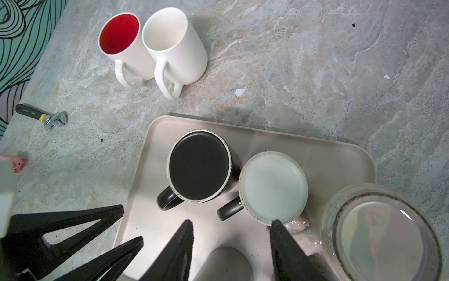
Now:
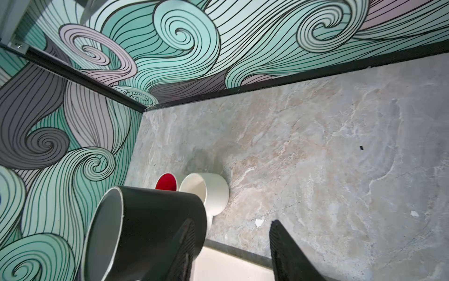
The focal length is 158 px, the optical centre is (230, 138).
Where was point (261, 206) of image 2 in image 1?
[244, 77]
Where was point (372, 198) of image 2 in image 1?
[355, 66]
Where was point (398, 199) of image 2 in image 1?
[376, 66]
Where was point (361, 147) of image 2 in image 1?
[353, 25]
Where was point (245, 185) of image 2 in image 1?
[228, 57]
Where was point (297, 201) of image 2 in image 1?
[284, 70]
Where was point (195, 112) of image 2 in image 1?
out of view
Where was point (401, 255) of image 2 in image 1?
[370, 108]
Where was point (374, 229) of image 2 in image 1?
[353, 90]
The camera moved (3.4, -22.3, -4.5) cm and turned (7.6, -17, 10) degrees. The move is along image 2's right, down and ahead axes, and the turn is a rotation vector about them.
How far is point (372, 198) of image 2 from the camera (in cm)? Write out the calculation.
Same point in image 1: (355, 66)
Lens distortion: small, but non-square pixels can throw off triangulation
Estimated depth ≈ 26.5 cm
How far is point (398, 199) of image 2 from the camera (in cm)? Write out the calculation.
Same point in image 1: (376, 66)
Lens distortion: small, but non-square pixels can throw off triangulation
Estimated depth ≈ 25.0 cm
